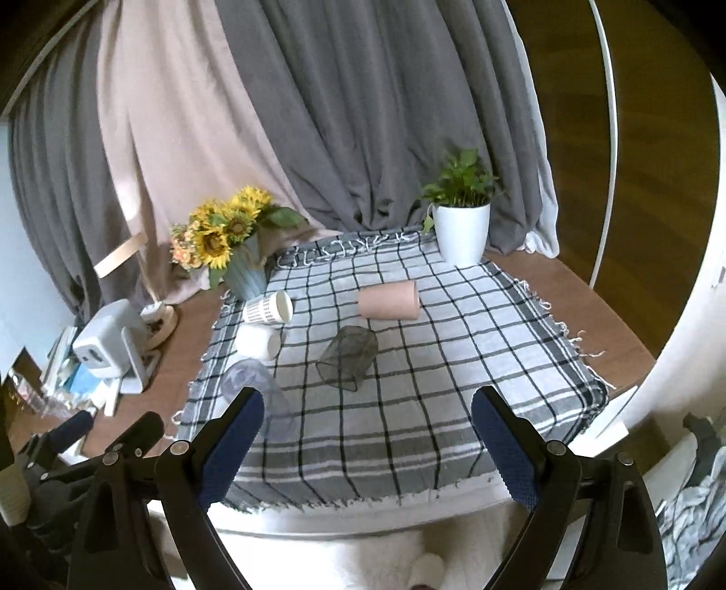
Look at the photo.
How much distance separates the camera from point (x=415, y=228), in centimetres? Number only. 76.7
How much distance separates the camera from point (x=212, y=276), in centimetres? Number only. 56.7
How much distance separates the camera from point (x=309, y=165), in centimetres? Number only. 62.4
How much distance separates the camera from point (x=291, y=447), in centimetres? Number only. 35.2
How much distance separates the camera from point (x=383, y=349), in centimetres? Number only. 47.7
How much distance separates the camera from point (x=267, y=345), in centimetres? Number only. 46.7
